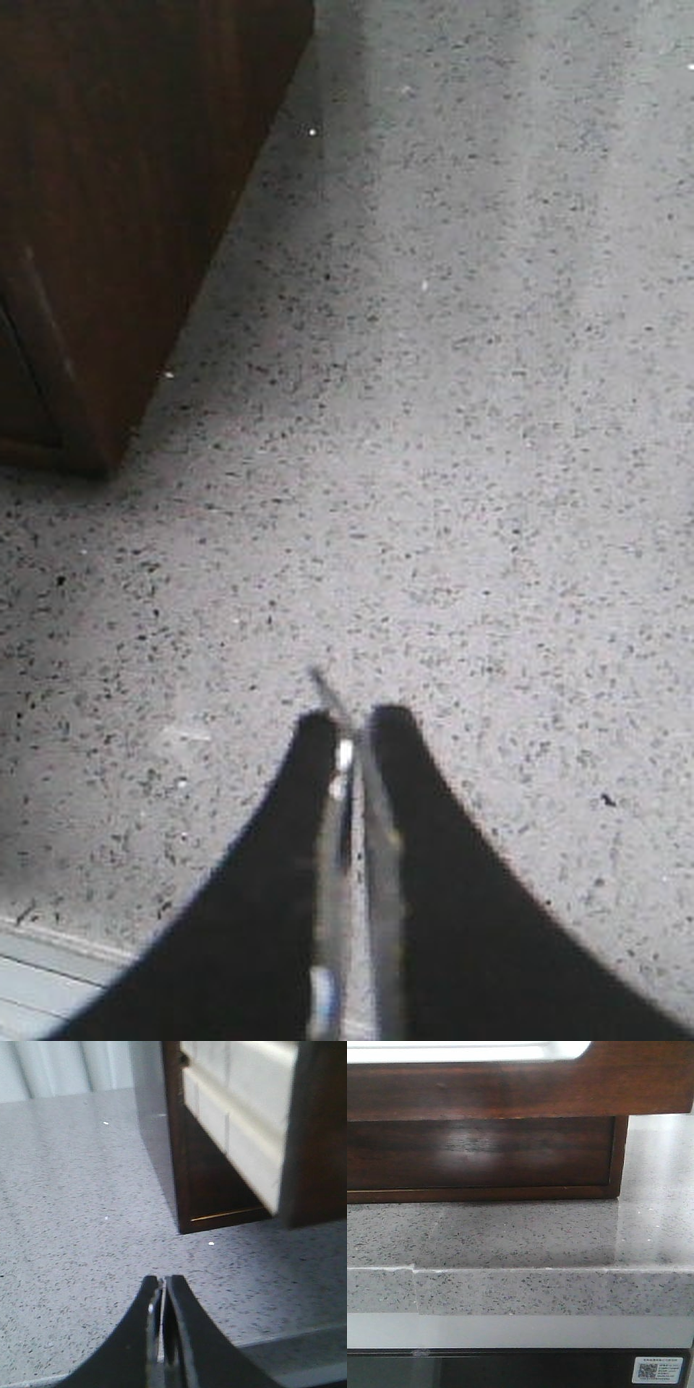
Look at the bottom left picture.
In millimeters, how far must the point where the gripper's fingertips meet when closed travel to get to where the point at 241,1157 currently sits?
84

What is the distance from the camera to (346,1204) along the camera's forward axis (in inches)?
5.37

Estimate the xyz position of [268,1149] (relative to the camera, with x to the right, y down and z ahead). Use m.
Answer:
(0.036, -0.025, 0.137)

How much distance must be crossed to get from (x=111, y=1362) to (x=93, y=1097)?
687 millimetres

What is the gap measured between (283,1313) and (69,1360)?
13.9 centimetres

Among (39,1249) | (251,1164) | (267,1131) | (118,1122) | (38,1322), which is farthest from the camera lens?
(118,1122)

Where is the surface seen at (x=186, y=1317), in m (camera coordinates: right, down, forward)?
(0.003, 0.025, 0.087)

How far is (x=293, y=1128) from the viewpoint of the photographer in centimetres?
11.7

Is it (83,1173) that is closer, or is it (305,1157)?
(305,1157)

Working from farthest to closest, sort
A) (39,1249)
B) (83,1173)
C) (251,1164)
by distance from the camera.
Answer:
1. (83,1173)
2. (39,1249)
3. (251,1164)

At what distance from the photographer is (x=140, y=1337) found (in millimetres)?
78

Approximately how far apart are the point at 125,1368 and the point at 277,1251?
9.52 inches

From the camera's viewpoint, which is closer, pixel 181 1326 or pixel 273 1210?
pixel 181 1326

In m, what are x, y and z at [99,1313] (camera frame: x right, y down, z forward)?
(-0.052, 0.069, 0.251)

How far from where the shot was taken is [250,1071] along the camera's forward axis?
5.47 inches

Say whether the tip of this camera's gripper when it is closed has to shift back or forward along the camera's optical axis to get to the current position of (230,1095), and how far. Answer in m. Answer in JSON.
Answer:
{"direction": "forward", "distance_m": 0.047}

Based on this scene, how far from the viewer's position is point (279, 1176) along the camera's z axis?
0.438 feet

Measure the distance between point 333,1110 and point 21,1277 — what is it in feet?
0.847

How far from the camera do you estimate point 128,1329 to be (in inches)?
3.17

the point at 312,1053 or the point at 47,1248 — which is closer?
the point at 312,1053

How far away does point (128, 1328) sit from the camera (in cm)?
8.1

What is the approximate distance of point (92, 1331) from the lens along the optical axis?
0.239 meters

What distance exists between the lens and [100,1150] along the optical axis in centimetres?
48.2

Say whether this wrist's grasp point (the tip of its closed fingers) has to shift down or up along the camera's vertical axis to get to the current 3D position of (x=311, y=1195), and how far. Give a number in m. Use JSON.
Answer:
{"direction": "up", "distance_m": 0.035}

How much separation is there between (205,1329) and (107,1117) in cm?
55.7

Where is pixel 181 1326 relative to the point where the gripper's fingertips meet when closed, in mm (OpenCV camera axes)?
(6, -3, -34)
